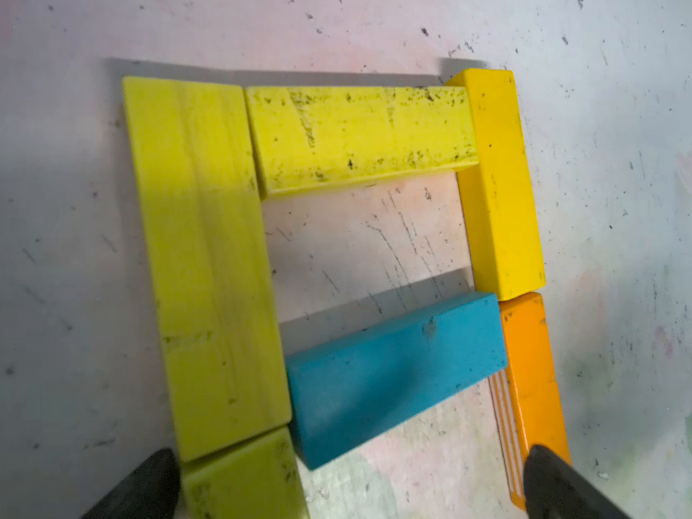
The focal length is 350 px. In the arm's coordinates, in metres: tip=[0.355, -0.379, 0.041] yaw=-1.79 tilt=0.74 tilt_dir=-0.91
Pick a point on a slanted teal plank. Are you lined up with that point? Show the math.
Slanted teal plank: pixel (394, 373)
Going straight down, the gripper lands at: (331, 436)
Gap right in the picture ~ 0.022 m
Gap up in the picture ~ 0.014 m
Picture right, in the arm's axes = (cos(yaw), sin(yaw)) = (cos(-1.79), sin(-1.79)) = (-0.217, -0.976)
Picture up, in the arm's axes = (-sin(yaw), cos(yaw)) = (0.976, -0.217)
Move = gap right * picture right + gap up * picture up = 0.022 * (-0.217, -0.976) + 0.014 * (0.976, -0.217) = (0.009, -0.025) m
New position = tip + move = (0.355, -0.379) + (0.009, -0.025) = (0.364, -0.404) m
Length of the move = sqrt(0.009**2 + (-0.025)**2) = 0.027 m
Lined up (within 0.02 m)? 0.027 >= 0.02, so no
